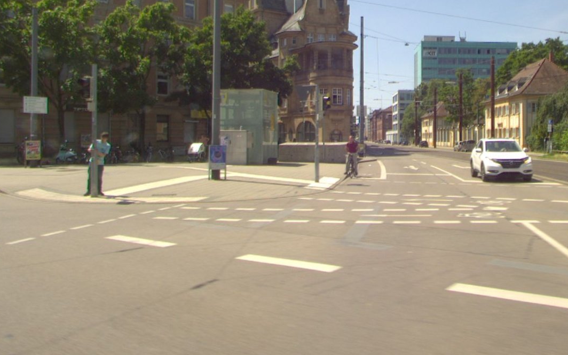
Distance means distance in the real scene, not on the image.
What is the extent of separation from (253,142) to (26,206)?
1671 centimetres

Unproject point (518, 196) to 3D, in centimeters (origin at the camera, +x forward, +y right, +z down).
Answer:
(1365, 641, 55)

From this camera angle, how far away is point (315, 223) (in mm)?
9817

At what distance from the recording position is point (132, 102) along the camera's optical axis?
38270 millimetres

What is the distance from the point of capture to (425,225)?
9.20m

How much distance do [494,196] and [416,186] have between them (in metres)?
4.52

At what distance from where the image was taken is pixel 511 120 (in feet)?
228

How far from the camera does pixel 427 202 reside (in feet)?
42.8

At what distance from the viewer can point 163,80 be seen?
5151 centimetres

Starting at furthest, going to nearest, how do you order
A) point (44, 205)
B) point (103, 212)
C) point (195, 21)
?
point (195, 21), point (44, 205), point (103, 212)

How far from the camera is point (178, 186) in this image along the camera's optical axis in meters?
18.6

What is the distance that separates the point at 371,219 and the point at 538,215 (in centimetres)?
335

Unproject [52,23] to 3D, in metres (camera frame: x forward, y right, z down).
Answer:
(31.14, -12.70, -8.32)

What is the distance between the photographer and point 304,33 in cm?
6389

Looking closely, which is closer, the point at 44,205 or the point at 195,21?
the point at 44,205

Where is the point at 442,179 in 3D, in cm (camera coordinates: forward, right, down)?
(2164, 673, 11)

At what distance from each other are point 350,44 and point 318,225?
5965 cm

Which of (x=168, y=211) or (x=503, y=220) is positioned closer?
(x=503, y=220)

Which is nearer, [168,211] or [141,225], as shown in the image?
[141,225]

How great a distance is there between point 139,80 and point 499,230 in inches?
1314

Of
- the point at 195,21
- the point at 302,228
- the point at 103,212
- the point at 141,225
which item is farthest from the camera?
the point at 195,21

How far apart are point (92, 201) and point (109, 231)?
5.51m

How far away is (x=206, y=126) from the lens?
51119 millimetres
